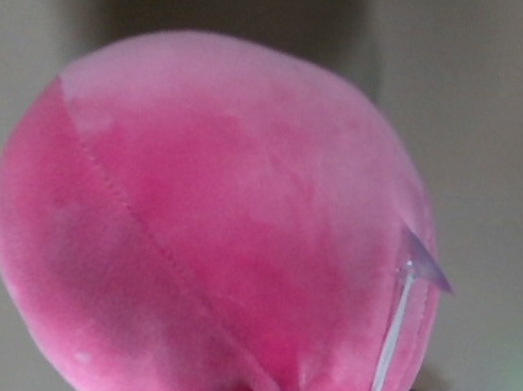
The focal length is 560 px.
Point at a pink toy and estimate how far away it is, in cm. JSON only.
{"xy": [212, 228], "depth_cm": 16.4}
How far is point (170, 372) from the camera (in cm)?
15.6
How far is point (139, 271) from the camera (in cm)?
16.3
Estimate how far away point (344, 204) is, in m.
0.17
